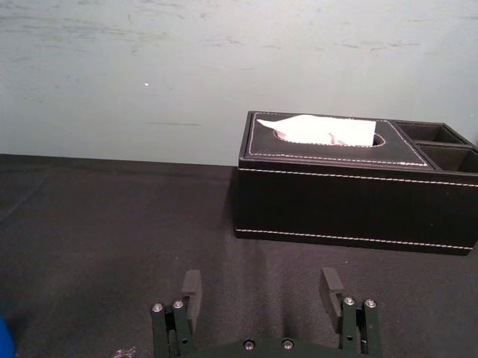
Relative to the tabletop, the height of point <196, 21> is 6.4 in.
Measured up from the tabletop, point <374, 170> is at 3.7 in.
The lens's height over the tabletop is 8.8 in.
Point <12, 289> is 0.0 in above the tabletop.
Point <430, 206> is 2.4 in above the tabletop.
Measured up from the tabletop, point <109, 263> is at 0.0 in.
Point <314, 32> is 6.0 in above the tabletop.
